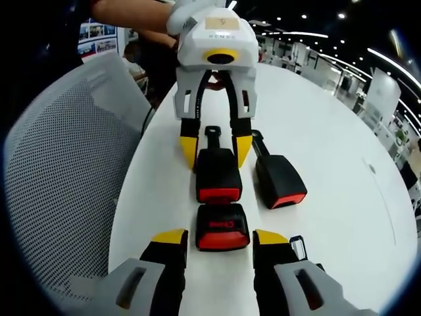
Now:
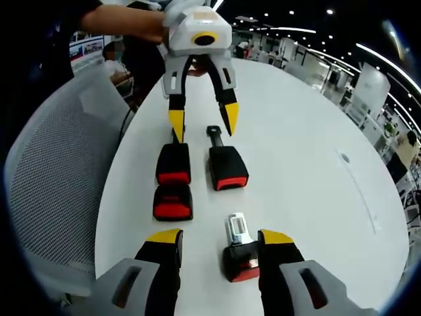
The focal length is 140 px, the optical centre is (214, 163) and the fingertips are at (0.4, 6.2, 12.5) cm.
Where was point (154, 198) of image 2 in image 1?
[197, 223]
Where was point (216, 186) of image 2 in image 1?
[270, 204]
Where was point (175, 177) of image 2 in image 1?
[222, 194]
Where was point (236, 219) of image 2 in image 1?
[299, 242]
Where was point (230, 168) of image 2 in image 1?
[286, 183]
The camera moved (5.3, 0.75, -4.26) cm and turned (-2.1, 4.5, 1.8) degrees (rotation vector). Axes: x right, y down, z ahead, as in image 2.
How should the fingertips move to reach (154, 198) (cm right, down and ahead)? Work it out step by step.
In image 1: (197, 223)
Lens distortion: too large to triangulate
Depth by eye: about 16.1 cm
Right of the camera: about -7.7 cm
Down from the camera: about 4.5 cm
From the fingertips = (right, down, depth) - fingertips = (-7.7, 4.5, 16.1) - (0.4, 6.2, 12.5) = (-8.1, -1.7, 3.6) cm
Between the fingers? no
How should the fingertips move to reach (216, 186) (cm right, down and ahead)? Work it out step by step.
In image 1: (270, 204)
Lens distortion: too large to triangulate
Depth by eye: about 19.9 cm
Right of the camera: about 0.2 cm
Down from the camera: about 3.4 cm
From the fingertips = (right, down, depth) - fingertips = (0.2, 3.4, 19.9) - (0.4, 6.2, 12.5) = (-0.2, -2.8, 7.4) cm
Between the fingers? no
